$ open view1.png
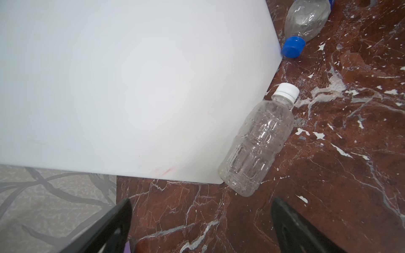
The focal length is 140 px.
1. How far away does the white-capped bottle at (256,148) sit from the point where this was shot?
Roughly 18.9 centimeters.
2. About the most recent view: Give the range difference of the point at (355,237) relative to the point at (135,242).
About -23.9 centimeters.
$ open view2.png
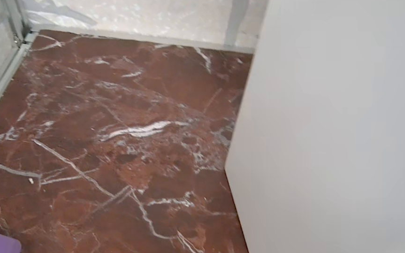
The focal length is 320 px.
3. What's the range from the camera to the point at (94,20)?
It's about 57.8 centimeters away.
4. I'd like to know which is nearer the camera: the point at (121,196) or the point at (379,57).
The point at (379,57), it seems.
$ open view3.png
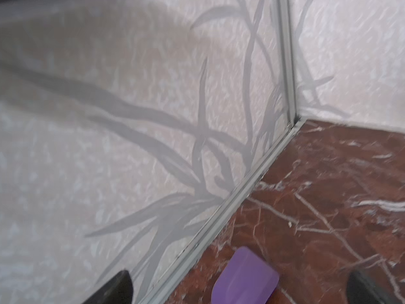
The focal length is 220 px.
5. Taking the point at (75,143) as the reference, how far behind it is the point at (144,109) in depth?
The point at (144,109) is farther by 4.6 centimeters.
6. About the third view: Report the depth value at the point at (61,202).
I'd estimate 28.5 centimeters.
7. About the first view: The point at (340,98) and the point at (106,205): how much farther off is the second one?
The point at (106,205) is farther by 39.4 centimeters.
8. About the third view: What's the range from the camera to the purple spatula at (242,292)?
Close to 26.8 centimeters.
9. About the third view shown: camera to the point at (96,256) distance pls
Its depth is about 32.3 centimeters.
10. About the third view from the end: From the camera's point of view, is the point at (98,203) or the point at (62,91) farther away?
The point at (98,203) lies farther out.
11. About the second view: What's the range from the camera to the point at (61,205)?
I'd say 33.9 centimeters.
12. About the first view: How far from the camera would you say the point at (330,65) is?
Around 21.4 centimeters.
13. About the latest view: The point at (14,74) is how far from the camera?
23.8 centimeters from the camera.
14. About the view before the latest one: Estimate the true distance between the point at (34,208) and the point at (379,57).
~34.0 centimeters
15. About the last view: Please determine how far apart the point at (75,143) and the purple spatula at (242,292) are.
Around 26.2 centimeters.
